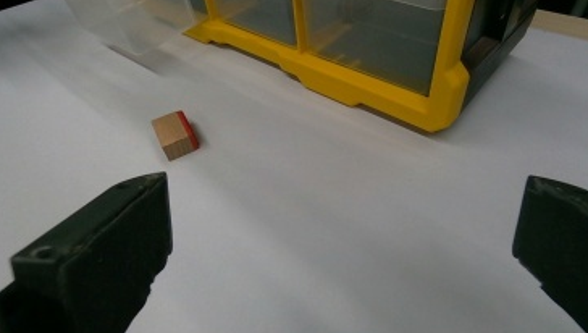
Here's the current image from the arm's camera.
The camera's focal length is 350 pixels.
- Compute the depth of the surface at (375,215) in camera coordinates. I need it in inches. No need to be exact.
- 8 in.
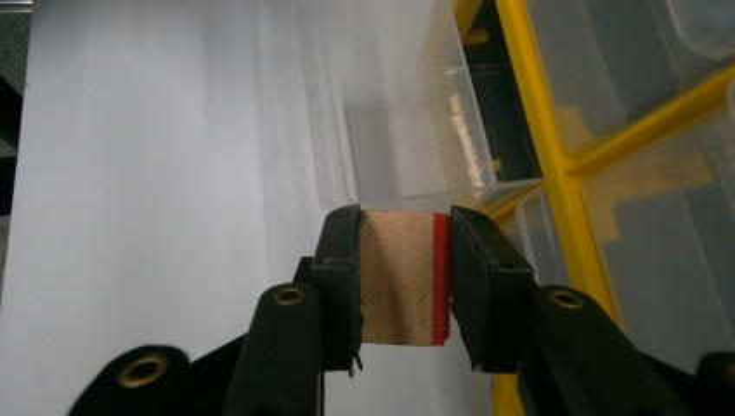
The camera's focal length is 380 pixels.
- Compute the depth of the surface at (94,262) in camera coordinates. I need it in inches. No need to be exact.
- 10 in.
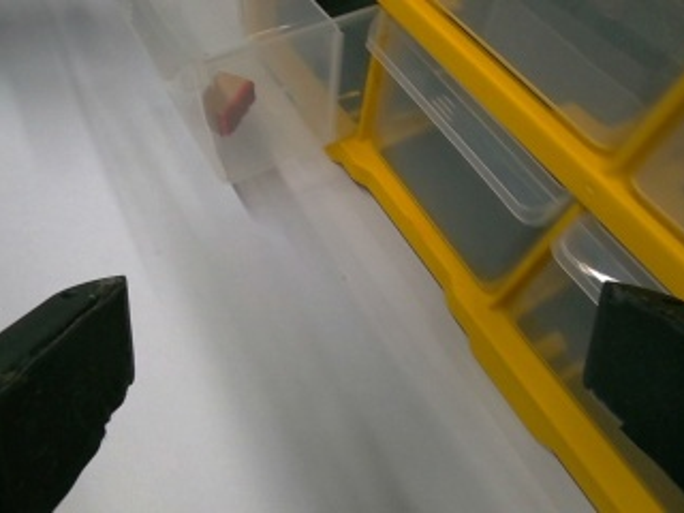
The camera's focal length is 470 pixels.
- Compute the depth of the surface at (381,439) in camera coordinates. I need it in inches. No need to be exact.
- 8 in.
